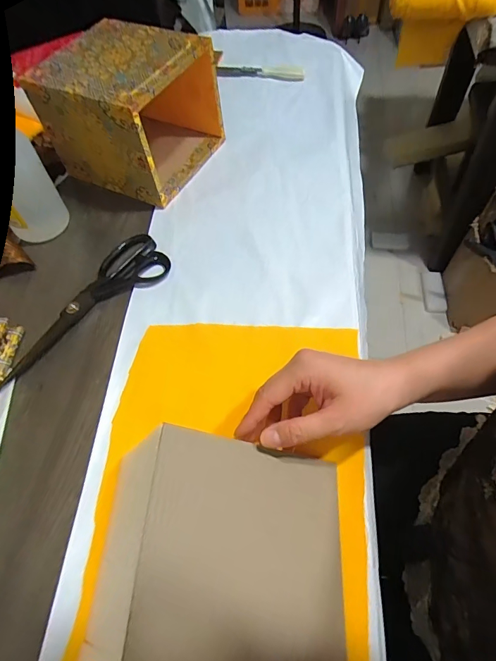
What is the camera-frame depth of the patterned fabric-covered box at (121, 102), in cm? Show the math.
Edge pixels: (22, 89), (218, 89)
True size across the line of sight ≈ 27.8 cm
Size in pixels = 218 − 22 = 196 px
Focal length ≈ 400 px
Distance from the camera = focal length × true size ÷ size in pixels = 400 × 27.8 ÷ 196 = 56.7 cm
